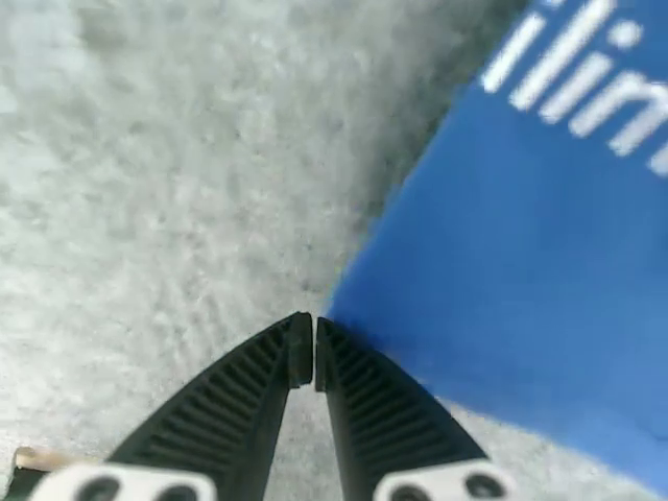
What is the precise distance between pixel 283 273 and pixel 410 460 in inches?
3.05

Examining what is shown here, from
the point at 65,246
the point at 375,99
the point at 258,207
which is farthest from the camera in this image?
the point at 65,246

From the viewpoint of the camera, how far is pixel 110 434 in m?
0.215

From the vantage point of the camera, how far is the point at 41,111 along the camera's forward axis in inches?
4.86

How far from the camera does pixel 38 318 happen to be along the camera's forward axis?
7.14 inches

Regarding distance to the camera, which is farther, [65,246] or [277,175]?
[65,246]

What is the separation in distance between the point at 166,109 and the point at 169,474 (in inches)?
3.31

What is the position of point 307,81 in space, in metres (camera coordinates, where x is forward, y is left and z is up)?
(0.107, 0.008, 0.039)

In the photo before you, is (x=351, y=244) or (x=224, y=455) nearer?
(x=224, y=455)

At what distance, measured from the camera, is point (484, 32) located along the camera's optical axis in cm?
9.5

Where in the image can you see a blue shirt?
(522, 261)

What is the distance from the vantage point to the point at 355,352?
0.115m

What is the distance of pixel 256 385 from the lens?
0.334ft

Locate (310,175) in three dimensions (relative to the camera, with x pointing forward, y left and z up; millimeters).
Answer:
(123, 9, 20)

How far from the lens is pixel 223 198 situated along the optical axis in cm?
13.3

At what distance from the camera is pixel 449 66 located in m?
0.100

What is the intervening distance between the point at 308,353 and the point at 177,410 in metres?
0.039
